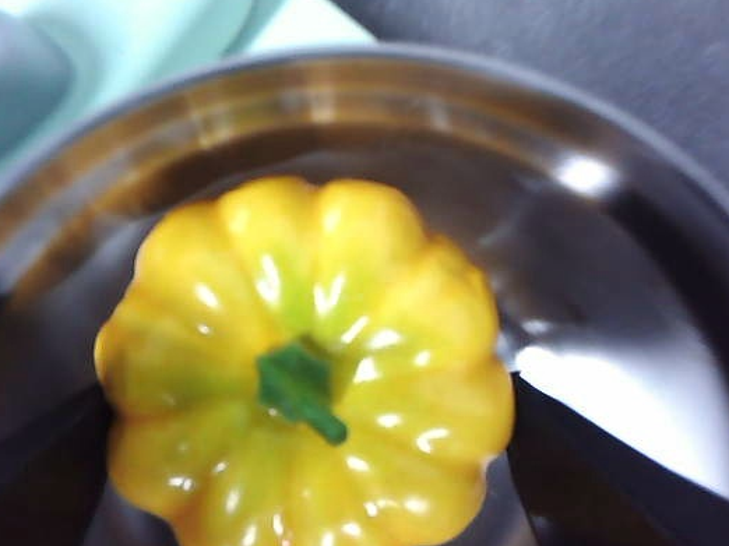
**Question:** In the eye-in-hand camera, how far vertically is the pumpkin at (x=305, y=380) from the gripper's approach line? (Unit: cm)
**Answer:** up 1.5

